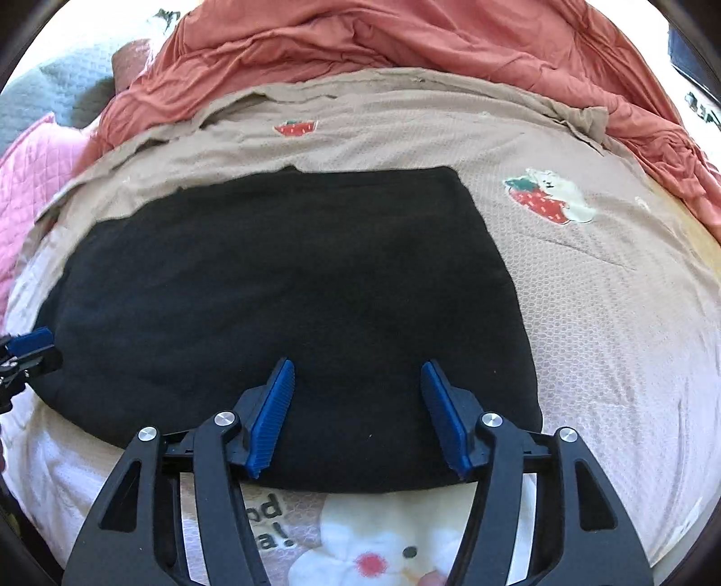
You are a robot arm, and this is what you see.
Along the viewing direction, how far away is the spot at pixel x=381, y=133? Tell me briefly.
Answer:
Roughly 10.9 inches.
Along the viewing direction, how far away is the spot at pixel x=373, y=197? Tell me briefly.
Answer:
Roughly 7.5 inches.
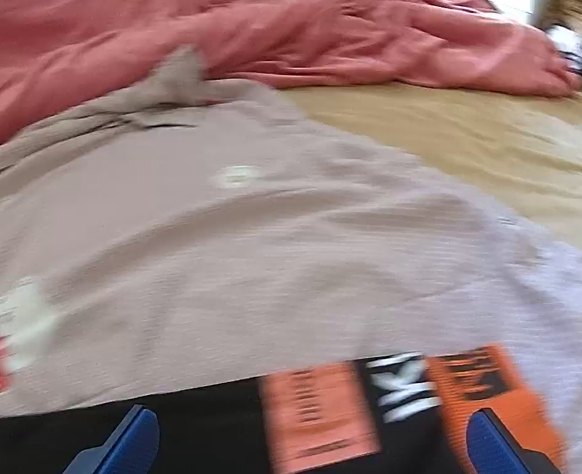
Along the viewing direction, how far away is the spot at pixel x=15, y=367? Tell me briefly.
Answer:
Roughly 6.9 inches.
Along the viewing direction, how far away is the spot at pixel x=50, y=246? Tell me briefly.
Answer:
Roughly 10.1 inches.
